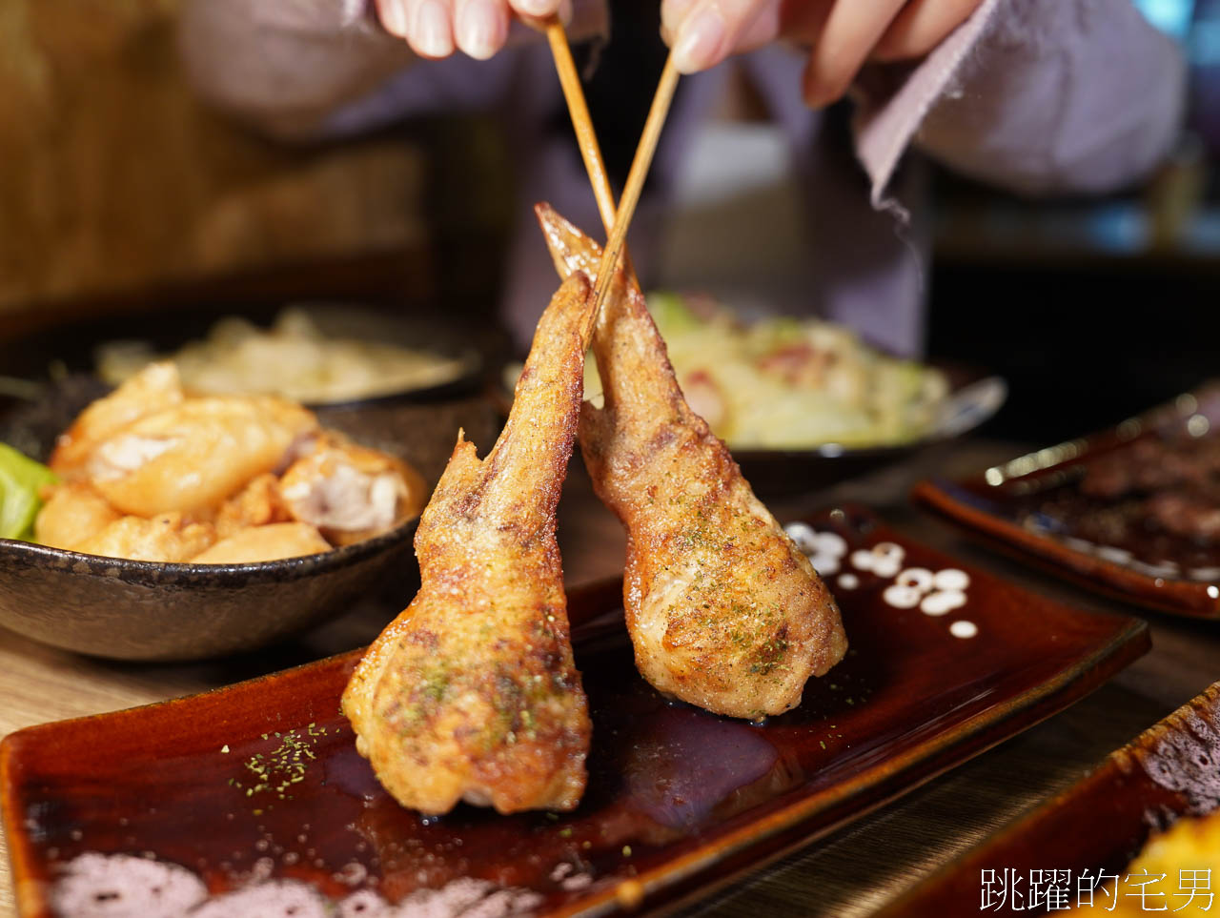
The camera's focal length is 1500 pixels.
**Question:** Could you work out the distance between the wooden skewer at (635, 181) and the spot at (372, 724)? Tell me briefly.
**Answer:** Around 5.1 inches, point to point.

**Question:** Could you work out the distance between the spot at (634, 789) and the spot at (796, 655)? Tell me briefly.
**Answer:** Around 1.9 inches, point to point.

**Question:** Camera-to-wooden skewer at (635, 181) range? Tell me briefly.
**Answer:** Approximately 13.1 inches.

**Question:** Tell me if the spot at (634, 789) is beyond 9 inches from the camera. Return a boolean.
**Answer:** True

